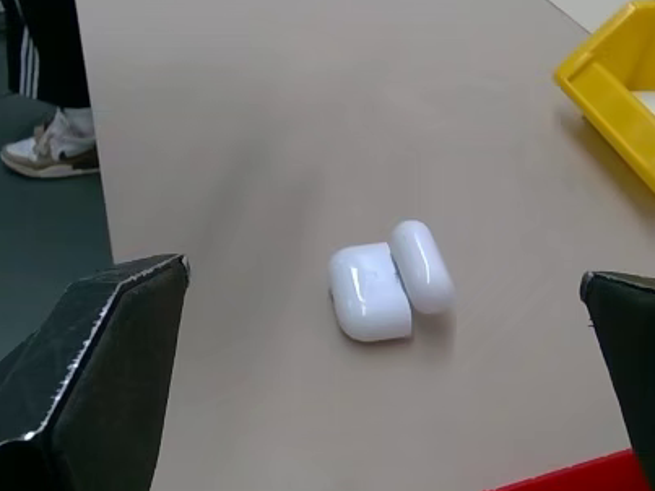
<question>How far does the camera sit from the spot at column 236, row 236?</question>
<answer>13.1 in</answer>
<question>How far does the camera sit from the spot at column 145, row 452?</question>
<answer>3.1 in</answer>
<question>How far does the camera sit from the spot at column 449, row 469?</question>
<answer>9.5 in</answer>
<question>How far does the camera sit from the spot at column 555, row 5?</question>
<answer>21.3 in</answer>
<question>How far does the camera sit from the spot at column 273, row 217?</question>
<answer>13.5 in</answer>
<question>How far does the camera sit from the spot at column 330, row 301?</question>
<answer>11.8 in</answer>
